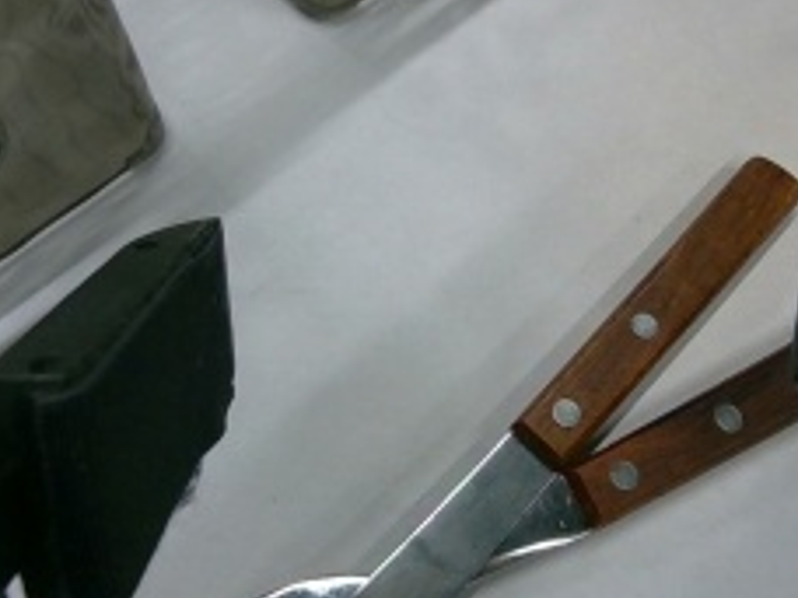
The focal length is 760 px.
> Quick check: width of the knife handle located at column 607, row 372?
1.4 cm.
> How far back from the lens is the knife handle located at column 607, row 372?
16.3 cm.
